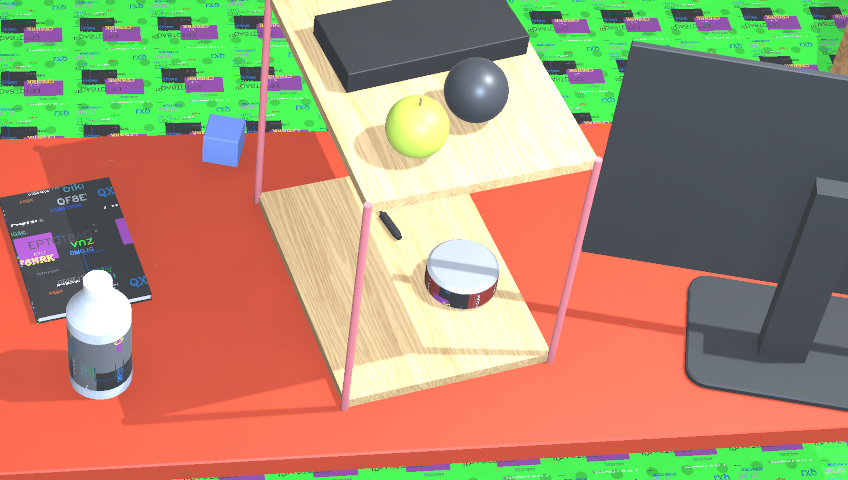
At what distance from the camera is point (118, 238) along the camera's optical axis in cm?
220.4

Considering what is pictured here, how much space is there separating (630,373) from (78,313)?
0.629 m

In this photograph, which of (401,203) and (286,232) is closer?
(401,203)

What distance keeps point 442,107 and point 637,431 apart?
46.6 cm

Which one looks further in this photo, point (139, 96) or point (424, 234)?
point (139, 96)

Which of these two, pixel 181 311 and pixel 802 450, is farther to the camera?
pixel 802 450

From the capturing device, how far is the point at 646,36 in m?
3.840

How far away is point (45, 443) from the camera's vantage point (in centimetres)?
201.0

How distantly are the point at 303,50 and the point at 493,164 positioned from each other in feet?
0.812

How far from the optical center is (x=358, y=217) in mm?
2263

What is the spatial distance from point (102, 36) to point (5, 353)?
1.677 metres

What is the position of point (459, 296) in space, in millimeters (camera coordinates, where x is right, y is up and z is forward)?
(41, -65, 2159)

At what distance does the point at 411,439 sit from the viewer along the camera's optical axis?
206.3 centimetres

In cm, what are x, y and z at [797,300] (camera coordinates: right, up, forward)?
(41.7, -6.7, 210.8)

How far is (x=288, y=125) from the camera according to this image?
3557 mm

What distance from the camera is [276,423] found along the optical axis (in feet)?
6.756

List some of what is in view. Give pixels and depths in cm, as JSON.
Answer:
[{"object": "cube", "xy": [223, 140], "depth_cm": 228.5}, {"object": "can", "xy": [461, 274], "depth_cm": 217.0}]

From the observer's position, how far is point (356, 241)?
7.335 feet
